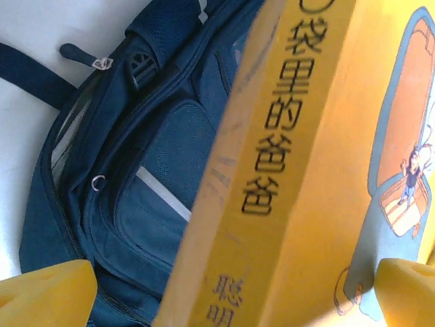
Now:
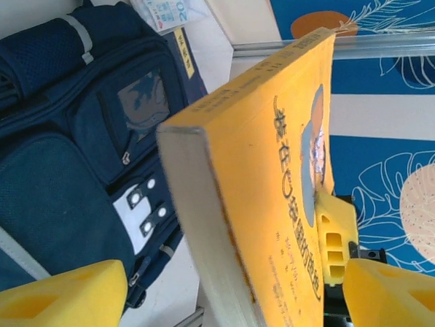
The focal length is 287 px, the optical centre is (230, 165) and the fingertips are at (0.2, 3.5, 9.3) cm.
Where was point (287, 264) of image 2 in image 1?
out of view
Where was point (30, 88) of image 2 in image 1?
[164, 60]
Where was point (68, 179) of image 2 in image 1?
[200, 137]
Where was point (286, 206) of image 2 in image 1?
out of view
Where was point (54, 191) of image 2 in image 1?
[192, 150]
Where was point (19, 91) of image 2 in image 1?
[156, 65]
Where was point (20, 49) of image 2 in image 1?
[153, 24]
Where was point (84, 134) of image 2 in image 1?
[207, 95]
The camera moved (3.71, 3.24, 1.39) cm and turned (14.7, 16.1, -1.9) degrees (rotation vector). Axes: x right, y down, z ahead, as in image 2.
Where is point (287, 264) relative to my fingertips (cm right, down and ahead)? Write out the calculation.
Same point in image 1: out of view, so can't triangulate
Depth: about 11.1 cm
Right of the camera = (x - centre x) * depth / focal length = (287 - 230) * 11.1 / 287 = 2.2 cm
Down from the camera = (y - centre y) * depth / focal length = (264 - 165) * 11.1 / 287 = 3.8 cm
From the fingertips = (right, down, depth) - fingertips = (2.2, 3.8, 11.1) - (0.2, 3.5, 9.3) = (2.0, 0.3, 1.8) cm
If I closed now, would that point be between the fingertips? maybe
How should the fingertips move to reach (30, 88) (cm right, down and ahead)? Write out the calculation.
Same point in image 1: (164, 60)
Lens distortion: small
Corrected for the turn = (164, 60) rotated by (-14.7, -16.1, 1.9) degrees = (80, 128)
Parallax in x = 80 - 30 = 50 px
Pixels from centre = 80 - 230 = -150 px
Depth = (focal length * move right - pixels from centre * move ahead) / parallax = (287 * 3.71 - (-150) * 1.39) / 50 = (1064.77 - (-208.5)) / 50 = 1273.27 / 50 = 25.5 cm
Right of the camera: about -18.0 cm
Down from the camera: about -6.9 cm
From the fingertips = (right, down, depth) - fingertips = (-18.0, -6.9, 25.5) - (0.2, 3.5, 9.3) = (-18.2, -10.4, 16.2) cm
If I closed now, would that point be between the fingertips? no
